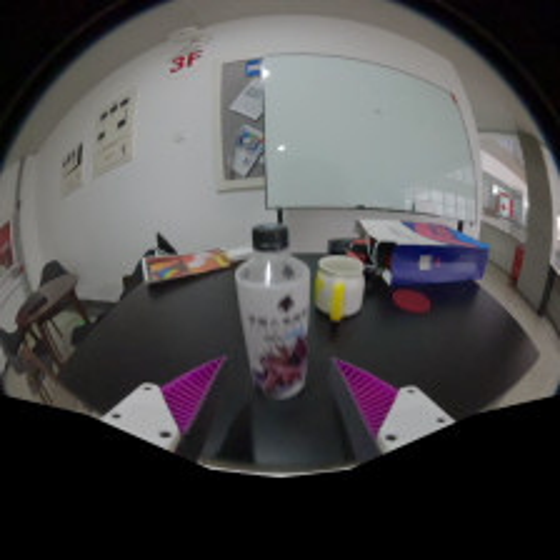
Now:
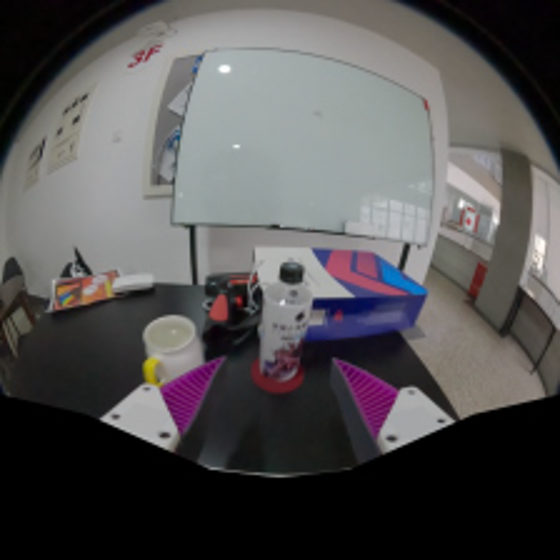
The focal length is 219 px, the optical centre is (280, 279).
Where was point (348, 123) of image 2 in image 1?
[403, 119]
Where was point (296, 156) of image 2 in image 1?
[368, 147]
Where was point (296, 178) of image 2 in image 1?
[372, 166]
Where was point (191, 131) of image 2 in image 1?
[273, 126]
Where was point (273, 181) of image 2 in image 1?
[354, 169]
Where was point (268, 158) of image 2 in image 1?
[347, 150]
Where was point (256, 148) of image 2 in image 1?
[335, 141]
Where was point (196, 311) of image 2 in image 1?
hidden
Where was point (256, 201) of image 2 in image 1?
[341, 186]
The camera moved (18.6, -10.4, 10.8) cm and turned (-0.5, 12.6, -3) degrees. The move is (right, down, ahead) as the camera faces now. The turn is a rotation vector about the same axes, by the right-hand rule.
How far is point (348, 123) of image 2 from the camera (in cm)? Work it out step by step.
Same point in image 1: (403, 119)
Lens distortion: too large to triangulate
Depth by eye: about 71.9 cm
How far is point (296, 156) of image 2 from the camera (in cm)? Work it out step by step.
Same point in image 1: (368, 147)
Lens distortion: too large to triangulate
Depth by eye: about 75.3 cm
